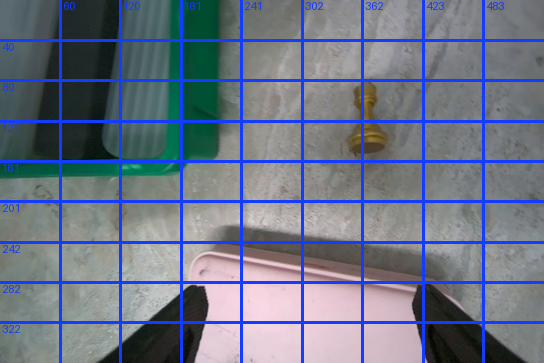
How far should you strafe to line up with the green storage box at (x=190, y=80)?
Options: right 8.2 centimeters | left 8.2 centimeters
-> left 8.2 centimeters
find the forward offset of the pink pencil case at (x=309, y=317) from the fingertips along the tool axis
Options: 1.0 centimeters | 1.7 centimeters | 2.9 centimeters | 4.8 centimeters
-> 4.8 centimeters
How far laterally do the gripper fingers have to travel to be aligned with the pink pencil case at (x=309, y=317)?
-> right 0.3 centimeters
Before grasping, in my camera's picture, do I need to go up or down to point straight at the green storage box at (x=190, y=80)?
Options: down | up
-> up
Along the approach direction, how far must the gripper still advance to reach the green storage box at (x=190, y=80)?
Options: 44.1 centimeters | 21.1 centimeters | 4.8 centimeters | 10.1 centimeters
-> 10.1 centimeters
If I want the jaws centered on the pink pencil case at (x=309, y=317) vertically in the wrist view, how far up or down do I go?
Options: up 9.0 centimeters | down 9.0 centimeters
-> down 9.0 centimeters
